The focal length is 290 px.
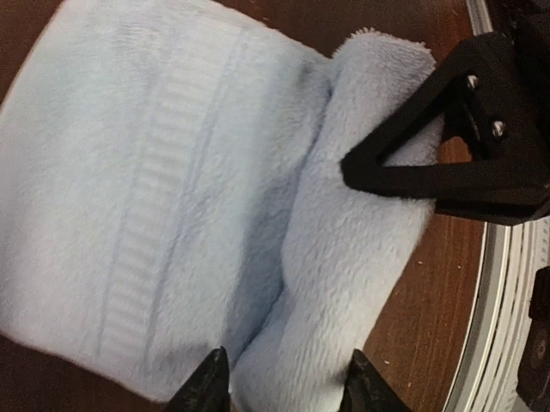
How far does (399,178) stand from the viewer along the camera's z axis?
0.325 ft

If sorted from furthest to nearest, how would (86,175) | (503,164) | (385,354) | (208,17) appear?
1. (385,354)
2. (208,17)
3. (86,175)
4. (503,164)

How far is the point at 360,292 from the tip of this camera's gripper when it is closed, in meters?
0.04

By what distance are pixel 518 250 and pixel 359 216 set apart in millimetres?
231

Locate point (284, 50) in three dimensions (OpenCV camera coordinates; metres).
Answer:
(0.001, -0.087, 0.137)

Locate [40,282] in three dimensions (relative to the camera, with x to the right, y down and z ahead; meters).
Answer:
(-0.102, 0.029, 0.090)

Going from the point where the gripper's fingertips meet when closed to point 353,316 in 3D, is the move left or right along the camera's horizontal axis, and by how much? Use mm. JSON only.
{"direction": "right", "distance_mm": 24}

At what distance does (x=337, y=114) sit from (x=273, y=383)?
0.362 feet

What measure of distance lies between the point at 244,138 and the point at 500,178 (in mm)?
103

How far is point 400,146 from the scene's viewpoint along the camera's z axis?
0.11 meters

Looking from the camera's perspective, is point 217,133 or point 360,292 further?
point 217,133

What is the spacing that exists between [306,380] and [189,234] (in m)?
0.07

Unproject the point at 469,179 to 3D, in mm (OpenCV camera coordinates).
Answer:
(63, -12, 83)

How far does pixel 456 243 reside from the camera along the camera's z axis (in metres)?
0.18

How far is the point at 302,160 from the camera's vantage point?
5.11 inches

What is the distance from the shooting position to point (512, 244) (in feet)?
0.69

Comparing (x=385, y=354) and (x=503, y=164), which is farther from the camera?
(x=385, y=354)

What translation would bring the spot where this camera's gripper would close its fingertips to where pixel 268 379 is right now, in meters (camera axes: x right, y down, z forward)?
(-0.006, 0.007, 0.001)

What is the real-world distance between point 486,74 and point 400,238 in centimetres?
7.2

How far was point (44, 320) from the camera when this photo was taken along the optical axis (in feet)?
0.30

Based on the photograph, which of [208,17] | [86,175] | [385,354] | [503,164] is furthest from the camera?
[385,354]

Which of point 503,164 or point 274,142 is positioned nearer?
point 503,164

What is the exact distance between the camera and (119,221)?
0.11 meters

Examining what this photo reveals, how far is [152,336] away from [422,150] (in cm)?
13.8

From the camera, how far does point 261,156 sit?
0.13 metres

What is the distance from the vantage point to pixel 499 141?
3.01 inches

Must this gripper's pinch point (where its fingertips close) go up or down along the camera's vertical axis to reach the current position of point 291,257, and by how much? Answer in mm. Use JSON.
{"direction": "up", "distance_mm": 37}
